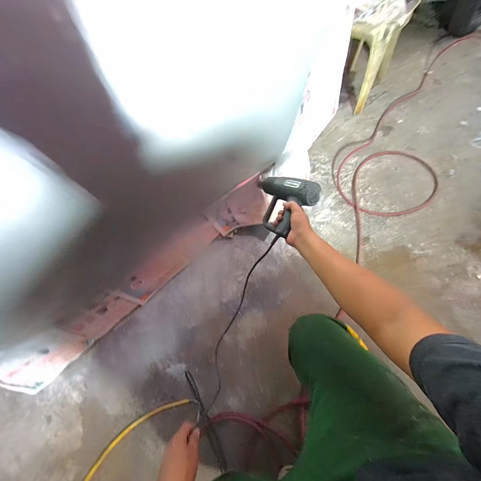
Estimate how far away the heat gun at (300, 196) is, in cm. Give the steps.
Edge pixels: (257, 186), (321, 187)
Actual size ≈ 19.8 cm
Apparent size = √((321 − 257)² + (187 − 186)²) = 64 px
Focal length ≈ 210 px
Distance from the camera = focal length × actual size / apparent size = 210 × 19.8 / 64 = 65.0 cm
